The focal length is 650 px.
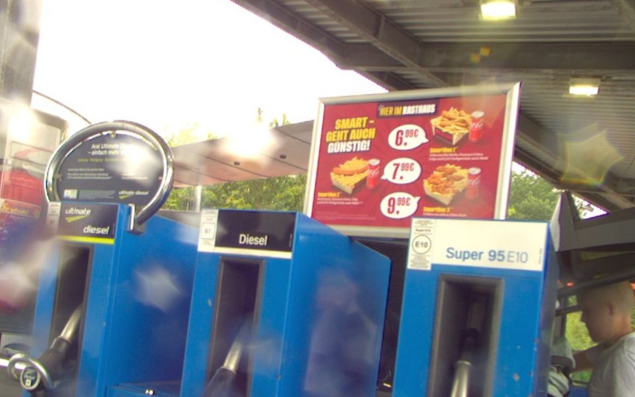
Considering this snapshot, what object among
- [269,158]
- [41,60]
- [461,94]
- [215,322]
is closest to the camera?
[461,94]

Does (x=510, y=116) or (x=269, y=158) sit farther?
(x=269, y=158)

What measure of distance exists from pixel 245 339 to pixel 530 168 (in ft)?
2.82

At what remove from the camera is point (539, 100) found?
1.37 meters

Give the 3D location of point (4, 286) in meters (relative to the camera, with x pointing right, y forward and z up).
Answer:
(-0.86, 1.68, -0.23)

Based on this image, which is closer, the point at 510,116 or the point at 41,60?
the point at 510,116

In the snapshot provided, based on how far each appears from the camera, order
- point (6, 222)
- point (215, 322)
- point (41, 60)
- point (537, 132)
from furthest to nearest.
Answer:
1. point (41, 60)
2. point (6, 222)
3. point (215, 322)
4. point (537, 132)

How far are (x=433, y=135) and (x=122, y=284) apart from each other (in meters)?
0.73

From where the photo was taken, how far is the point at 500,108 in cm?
129

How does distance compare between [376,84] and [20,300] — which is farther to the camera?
[20,300]

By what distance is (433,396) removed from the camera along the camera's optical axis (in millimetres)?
2326

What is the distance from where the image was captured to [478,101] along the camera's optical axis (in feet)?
4.36

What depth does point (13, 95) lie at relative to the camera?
73.3 inches

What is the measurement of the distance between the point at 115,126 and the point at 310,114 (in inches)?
16.9

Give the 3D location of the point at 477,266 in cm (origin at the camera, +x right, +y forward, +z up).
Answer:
(25, 108, -11)

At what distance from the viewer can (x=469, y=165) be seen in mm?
1449

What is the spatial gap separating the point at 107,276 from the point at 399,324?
825 millimetres

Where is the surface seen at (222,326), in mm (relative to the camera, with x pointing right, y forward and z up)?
(-244, 1653, -319)

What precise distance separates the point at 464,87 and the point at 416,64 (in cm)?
11

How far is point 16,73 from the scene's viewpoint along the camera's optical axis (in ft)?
6.21

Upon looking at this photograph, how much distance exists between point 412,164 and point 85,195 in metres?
0.71

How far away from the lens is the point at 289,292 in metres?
1.18

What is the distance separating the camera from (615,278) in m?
2.27
